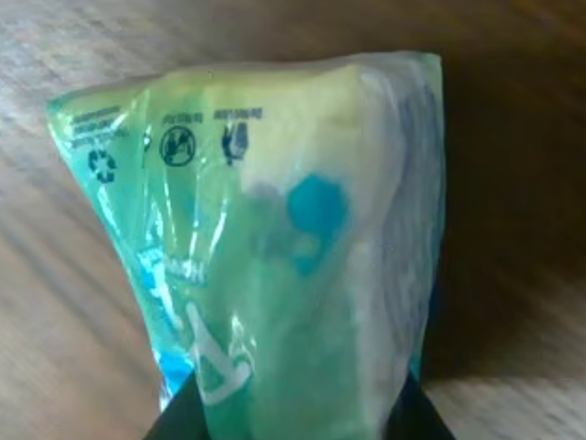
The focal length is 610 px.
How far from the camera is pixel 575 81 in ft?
0.254

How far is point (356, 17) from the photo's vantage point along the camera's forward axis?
0.087m

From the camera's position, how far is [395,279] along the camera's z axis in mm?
73

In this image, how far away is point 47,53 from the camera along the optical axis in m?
0.115

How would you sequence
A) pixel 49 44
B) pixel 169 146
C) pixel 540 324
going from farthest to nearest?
pixel 49 44
pixel 540 324
pixel 169 146

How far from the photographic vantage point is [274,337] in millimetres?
70

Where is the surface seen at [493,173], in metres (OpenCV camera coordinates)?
(0.028, -0.007, 0.086)

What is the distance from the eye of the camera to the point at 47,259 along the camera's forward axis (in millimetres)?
132

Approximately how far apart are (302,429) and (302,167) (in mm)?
31

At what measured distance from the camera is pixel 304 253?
6.7cm

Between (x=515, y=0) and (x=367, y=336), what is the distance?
47mm

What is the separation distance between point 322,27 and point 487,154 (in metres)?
0.031

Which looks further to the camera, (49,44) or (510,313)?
(49,44)

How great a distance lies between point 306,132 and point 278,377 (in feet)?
0.094

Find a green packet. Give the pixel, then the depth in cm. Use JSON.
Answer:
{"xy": [266, 216], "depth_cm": 6.6}

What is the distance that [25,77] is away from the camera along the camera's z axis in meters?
0.119

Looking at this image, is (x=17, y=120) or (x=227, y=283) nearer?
(x=227, y=283)

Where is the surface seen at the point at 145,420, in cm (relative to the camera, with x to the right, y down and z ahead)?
(-3.2, 4.3, 13.3)
